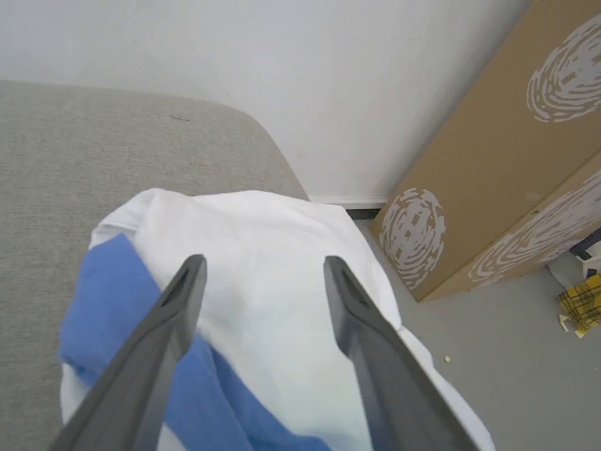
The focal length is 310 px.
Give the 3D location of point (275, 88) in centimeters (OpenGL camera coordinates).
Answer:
(-4.5, 23.6, -52.8)

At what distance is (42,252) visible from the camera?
156 millimetres

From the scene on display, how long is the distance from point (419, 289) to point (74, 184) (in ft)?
2.296

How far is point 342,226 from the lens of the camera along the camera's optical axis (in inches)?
8.17

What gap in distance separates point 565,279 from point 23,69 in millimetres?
1297

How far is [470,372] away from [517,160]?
0.414 m

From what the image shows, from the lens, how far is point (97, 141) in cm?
24.3

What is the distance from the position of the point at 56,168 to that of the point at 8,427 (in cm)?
16.9

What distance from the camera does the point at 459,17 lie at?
0.561m

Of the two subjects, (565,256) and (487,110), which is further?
(565,256)

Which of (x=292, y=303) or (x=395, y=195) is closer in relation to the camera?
(x=292, y=303)

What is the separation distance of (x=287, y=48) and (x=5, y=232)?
18.14 inches

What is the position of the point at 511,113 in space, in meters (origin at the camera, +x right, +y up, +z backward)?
(0.354, 0.190, -0.553)

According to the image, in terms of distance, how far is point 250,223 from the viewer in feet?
0.557

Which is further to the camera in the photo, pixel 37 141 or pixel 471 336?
pixel 471 336

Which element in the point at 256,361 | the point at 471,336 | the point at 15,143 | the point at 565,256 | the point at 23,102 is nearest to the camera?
the point at 256,361

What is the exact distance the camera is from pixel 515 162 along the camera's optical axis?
55.3 centimetres

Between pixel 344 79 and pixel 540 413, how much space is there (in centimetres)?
74.7

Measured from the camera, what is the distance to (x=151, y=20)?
0.387 meters

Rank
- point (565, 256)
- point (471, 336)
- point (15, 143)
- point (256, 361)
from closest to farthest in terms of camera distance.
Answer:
1. point (256, 361)
2. point (15, 143)
3. point (471, 336)
4. point (565, 256)

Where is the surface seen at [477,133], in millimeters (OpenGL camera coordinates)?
(327, 171, -608)

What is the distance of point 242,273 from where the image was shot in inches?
5.60

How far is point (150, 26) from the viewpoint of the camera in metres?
0.392
